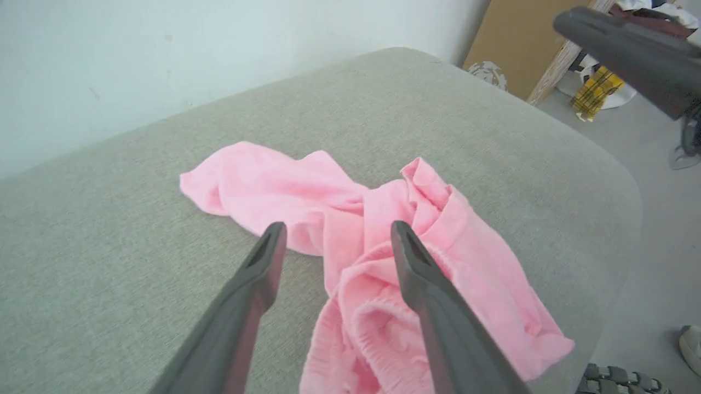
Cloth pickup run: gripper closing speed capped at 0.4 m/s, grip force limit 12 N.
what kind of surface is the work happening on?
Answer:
It's a grey-green tabletop with a rounded corner, set against a pale wall.
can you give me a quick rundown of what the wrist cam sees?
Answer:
A crumpled pink cloth item lies on a grey-green tabletop, with two dark gripper fingers reaching in from the bottom edge. A pale wall is behind the table, and a brown panel and a pile of mixed fabrics are at the top right. Another dark piece of equipment pokes in from the right.
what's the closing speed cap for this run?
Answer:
0.4 m/s
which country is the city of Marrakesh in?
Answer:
Morocco
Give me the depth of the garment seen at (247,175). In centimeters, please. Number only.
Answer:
22.9
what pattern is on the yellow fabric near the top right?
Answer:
It has a dark checked or plaid pattern.
